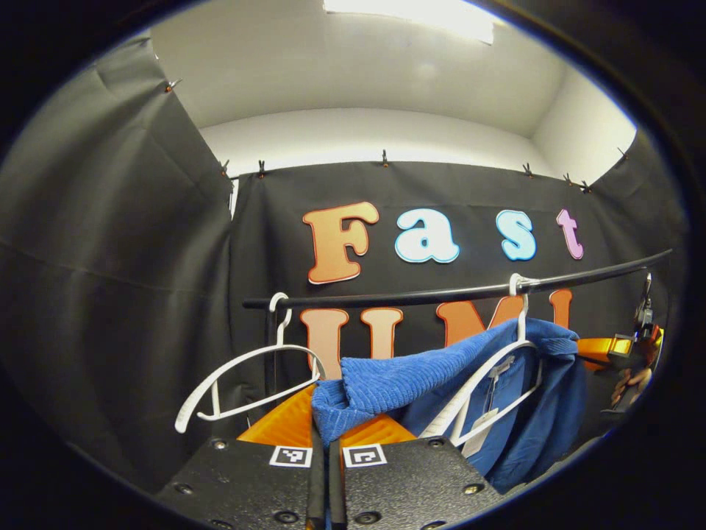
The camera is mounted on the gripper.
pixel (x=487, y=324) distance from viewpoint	67.0 cm
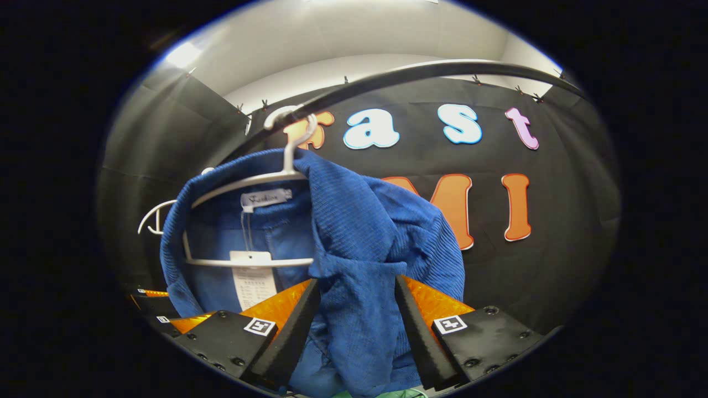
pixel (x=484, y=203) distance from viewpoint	58.1 cm
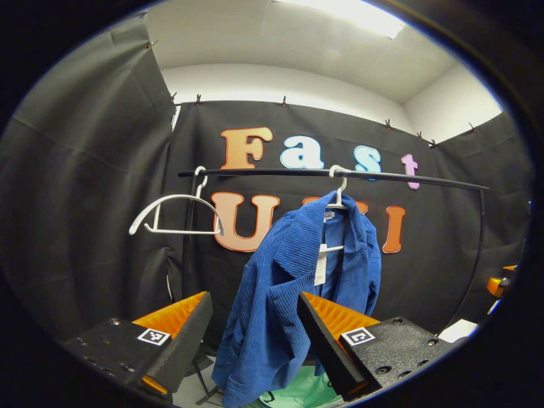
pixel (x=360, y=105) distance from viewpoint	114.3 cm
